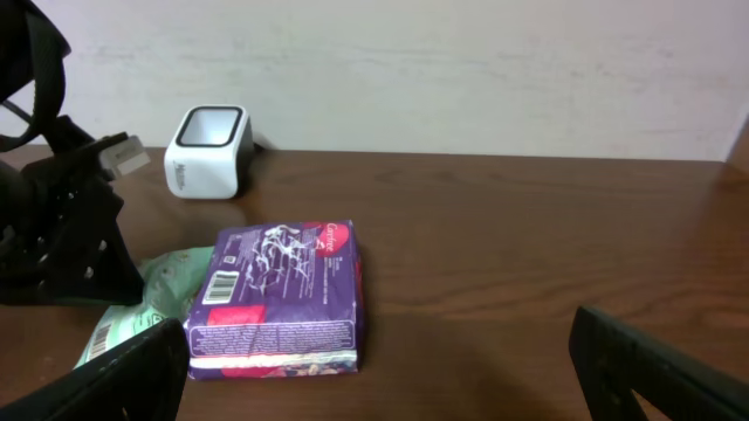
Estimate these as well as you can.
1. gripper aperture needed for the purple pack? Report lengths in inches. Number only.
4.4
